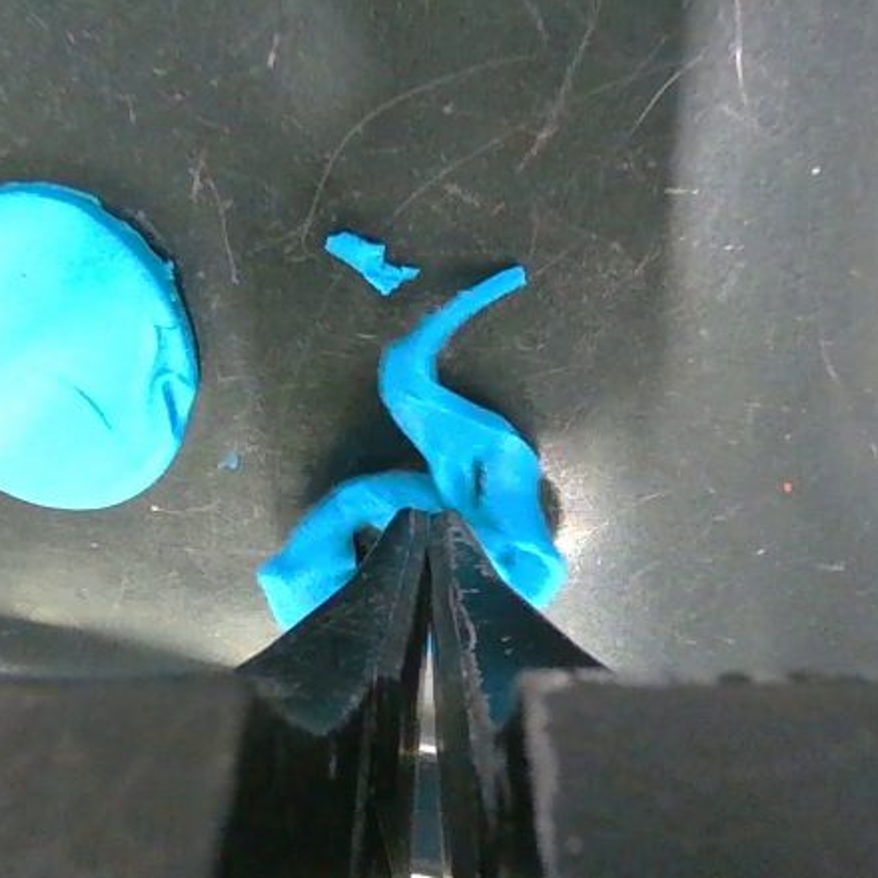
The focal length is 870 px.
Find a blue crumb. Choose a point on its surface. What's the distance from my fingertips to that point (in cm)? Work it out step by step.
Where the fingertips would meet: at (428, 529), depth ≈ 14.9 cm
Blue crumb: at (372, 260), depth ≈ 15.7 cm
Ahead = object depth − fingertip depth = 15.7 − 14.9 = 0.8 cm
Right of the fingertips ≈ -1.0 cm
Down from the fingertips ≈ -4.8 cm
Straight-line distance = √(ahead² + right² + down²) = √(0.8² + (-1.0)² + (-4.8)²) = 5.0 cm
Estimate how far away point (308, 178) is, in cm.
15.4
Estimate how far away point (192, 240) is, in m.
0.160
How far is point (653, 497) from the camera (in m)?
0.174
